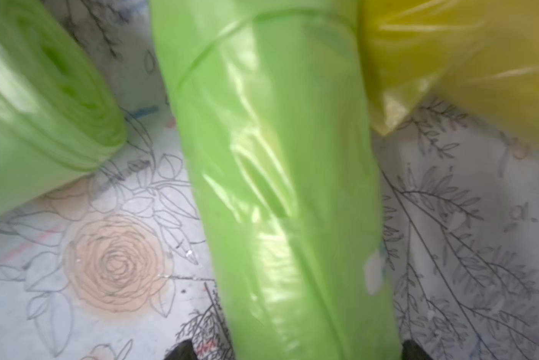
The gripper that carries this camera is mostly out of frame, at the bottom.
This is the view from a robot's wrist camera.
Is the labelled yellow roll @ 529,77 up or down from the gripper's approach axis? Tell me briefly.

Shift up.

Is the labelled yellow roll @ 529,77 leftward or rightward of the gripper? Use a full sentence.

The side of the gripper that the labelled yellow roll @ 529,77 is on is the right.

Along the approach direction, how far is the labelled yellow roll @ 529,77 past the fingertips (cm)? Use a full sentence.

The approach-axis offset between the TCP and the labelled yellow roll @ 529,77 is 1.4 cm.

